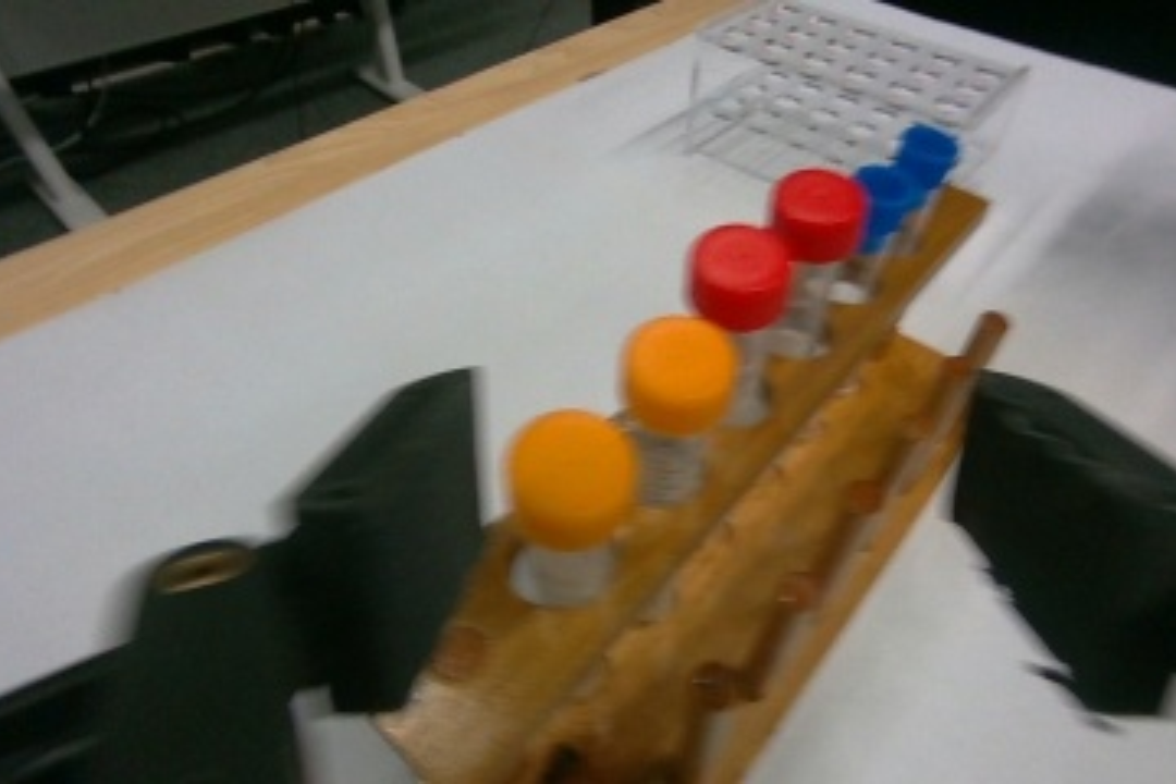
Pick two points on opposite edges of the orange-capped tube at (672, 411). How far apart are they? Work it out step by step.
True span ≈ 1.7 cm
Opposite edges: (628, 411), (723, 411)
Span in pixels = 723 - 628 = 95 px
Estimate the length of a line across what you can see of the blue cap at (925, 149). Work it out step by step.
True span ≈ 1.7 cm
Opposite edges: (907, 131), (948, 173)
Span in pixels = √((948 - 907)² + (173 - 131)²) = 59 px
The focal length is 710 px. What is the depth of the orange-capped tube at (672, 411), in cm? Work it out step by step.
Distance = focal length · true span / span in pixels = 710 · 1.7 / 95 = 12.7 cm
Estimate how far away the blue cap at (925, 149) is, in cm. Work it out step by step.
Distance = focal length · true span / span in pixels = 710 · 1.7 / 59 = 20.5 cm
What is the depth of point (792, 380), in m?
0.181
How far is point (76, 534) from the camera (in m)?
0.238
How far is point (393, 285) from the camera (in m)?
0.333
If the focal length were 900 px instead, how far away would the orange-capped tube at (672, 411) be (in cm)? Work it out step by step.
Distance = focal length · true span / span in pixels = 900 · 1.7 / 95 = 16.1 cm
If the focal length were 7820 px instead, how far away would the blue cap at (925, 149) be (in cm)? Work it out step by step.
Distance = focal length · true span / span in pixels = 7820 · 1.7 / 59 = 225.3 cm
